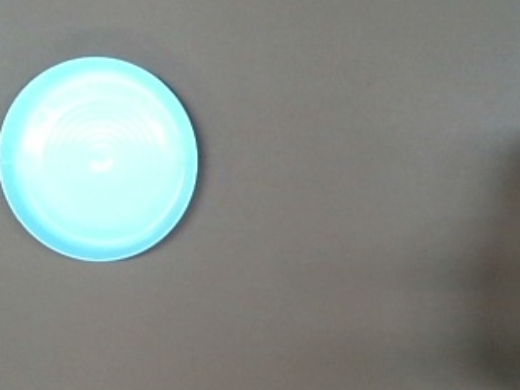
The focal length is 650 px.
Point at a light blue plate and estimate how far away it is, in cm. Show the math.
Position in the image: (97, 143)
Endpoints: (97, 57), (97, 260)
Apparent size = 260 - 57 = 203 px
Physical size: about 18.5 cm
Distance = focal length * physical size / apparent size = 650 * 18.5 / 203 = 59.2 cm
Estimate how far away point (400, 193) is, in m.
0.609
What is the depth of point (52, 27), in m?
0.595
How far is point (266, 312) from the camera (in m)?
0.629
